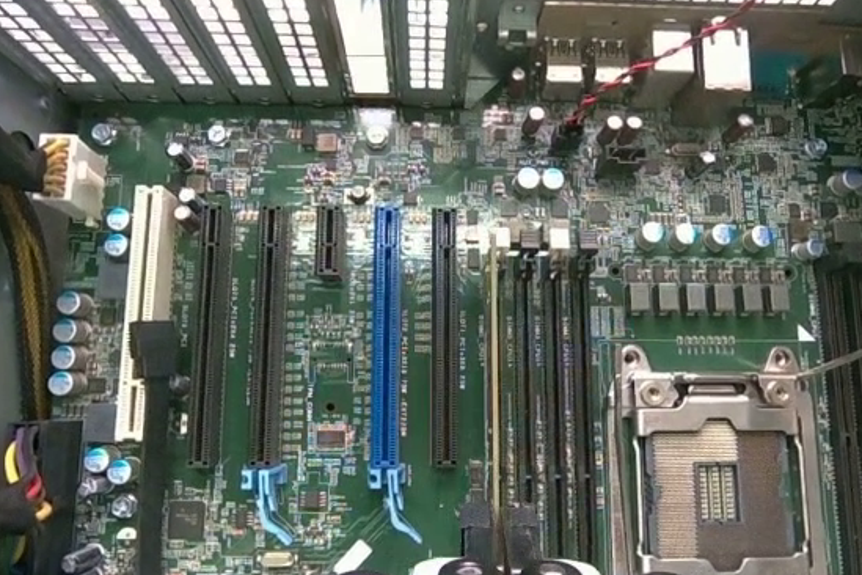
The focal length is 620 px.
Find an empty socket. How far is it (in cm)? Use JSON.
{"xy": [710, 490], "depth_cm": 21.4}
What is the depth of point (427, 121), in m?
0.234
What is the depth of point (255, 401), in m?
0.209
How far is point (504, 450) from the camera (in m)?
0.213
